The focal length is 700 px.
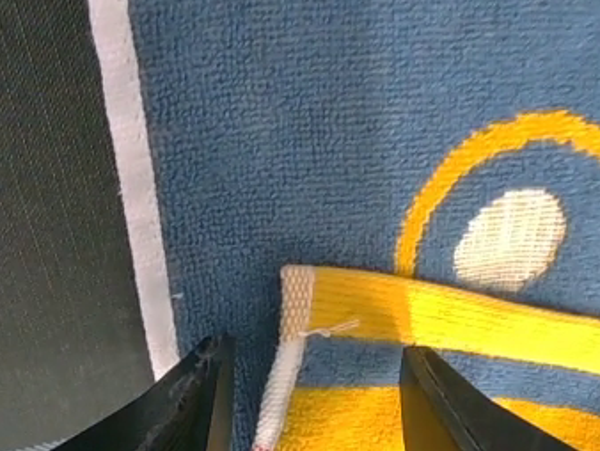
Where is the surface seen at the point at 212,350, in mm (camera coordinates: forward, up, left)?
(137, -25, 17)

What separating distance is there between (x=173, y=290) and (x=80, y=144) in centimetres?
3.5

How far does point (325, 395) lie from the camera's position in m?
0.15

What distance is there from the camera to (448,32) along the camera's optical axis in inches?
5.52

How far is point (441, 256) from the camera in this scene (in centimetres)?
16.0

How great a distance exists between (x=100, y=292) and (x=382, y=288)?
60mm

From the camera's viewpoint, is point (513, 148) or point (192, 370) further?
point (513, 148)

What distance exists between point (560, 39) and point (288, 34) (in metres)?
0.06

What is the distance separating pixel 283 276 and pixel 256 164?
24 millimetres

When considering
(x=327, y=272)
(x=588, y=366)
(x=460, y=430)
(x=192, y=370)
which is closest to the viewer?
(x=460, y=430)

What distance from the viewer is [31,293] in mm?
144

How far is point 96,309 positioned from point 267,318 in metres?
0.04

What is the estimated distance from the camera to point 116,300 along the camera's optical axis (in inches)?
5.82

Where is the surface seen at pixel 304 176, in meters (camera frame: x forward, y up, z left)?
(0.146, 0.010, -0.001)

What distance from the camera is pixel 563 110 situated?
151mm

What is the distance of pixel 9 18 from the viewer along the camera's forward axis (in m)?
0.12

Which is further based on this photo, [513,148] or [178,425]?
[513,148]

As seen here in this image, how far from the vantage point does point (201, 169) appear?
0.14m

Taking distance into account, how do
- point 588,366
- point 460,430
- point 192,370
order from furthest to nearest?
point 588,366 → point 192,370 → point 460,430

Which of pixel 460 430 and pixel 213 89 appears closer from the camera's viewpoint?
pixel 460 430

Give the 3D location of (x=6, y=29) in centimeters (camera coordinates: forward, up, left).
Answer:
(12.4, 3.4, 5.0)

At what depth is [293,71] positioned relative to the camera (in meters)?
0.14
